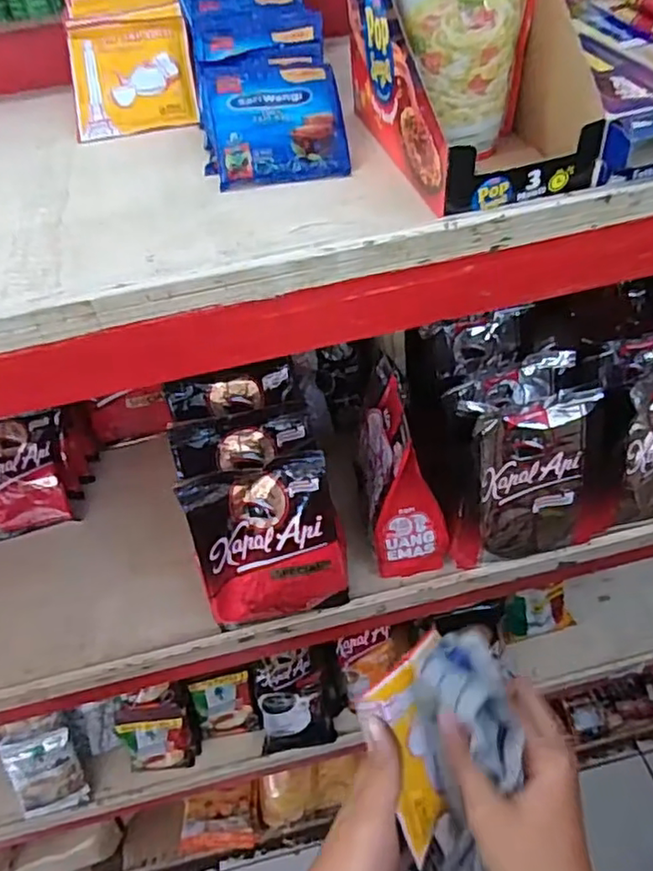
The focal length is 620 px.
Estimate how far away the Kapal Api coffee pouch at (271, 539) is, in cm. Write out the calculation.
Edge pixels: (247, 470), (283, 617)
Physical size ≈ 13.9 cm
Apparent size = √((283 − 247)² + (617 − 470)²) = 151 px
Distance = focal length × physical size / apparent size = 620 × 13.9 / 151 = 57.1 cm
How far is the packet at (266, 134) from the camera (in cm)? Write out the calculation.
Edge pixels: (206, 127), (345, 127)
Physical size ≈ 9.4 cm
Apparent size = 345 − 206 = 139 px
Distance = focal length × physical size / apparent size = 620 × 9.4 / 139 = 41.9 cm
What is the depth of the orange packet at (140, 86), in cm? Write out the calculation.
Edge pixels: (121, 18), (135, 134)
Physical size ≈ 9.3 cm
Apparent size = √((135 − 121)² + (134 − 18)²) = 117 px
Distance = focal length × physical size / apparent size = 620 × 9.3 / 117 = 49.3 cm
